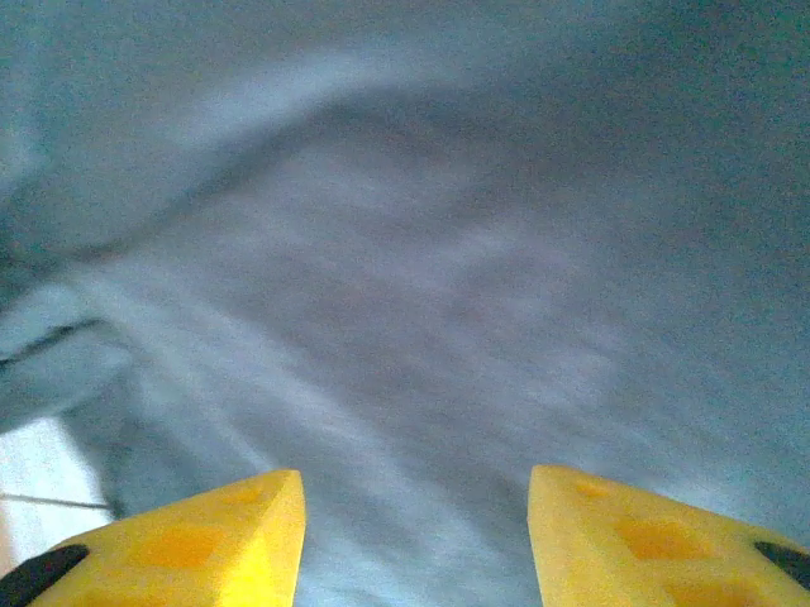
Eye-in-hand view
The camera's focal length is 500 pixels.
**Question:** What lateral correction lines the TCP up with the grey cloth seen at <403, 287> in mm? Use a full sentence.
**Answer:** The sideways correction needed to align the end effector with the grey cloth seen at <403, 287> is 3 millimeters to the left.

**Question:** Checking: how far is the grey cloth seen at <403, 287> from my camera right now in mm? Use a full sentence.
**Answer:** The grey cloth seen at <403, 287> is at a depth of 193 millimeters.

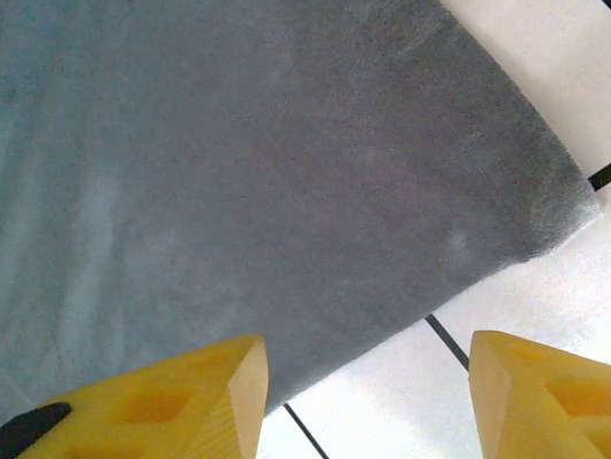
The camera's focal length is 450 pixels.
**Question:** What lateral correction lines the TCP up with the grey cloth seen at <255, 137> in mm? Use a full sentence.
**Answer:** The sideways correction needed to align the end effector with the grey cloth is 40 millimeters to the left.

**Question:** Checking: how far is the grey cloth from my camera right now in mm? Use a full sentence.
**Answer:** The grey cloth is at a depth of 169 millimeters.

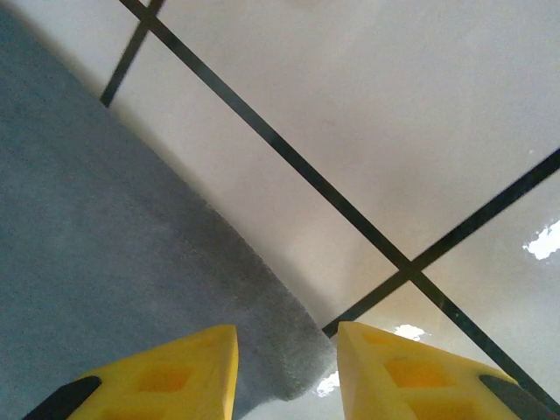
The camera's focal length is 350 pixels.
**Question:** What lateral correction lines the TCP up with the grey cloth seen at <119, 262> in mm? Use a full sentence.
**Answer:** The sideways correction needed to align the end effector with the grey cloth is 60 millimeters to the left.

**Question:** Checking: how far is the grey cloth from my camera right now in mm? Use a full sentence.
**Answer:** The grey cloth is at a depth of 124 millimeters.

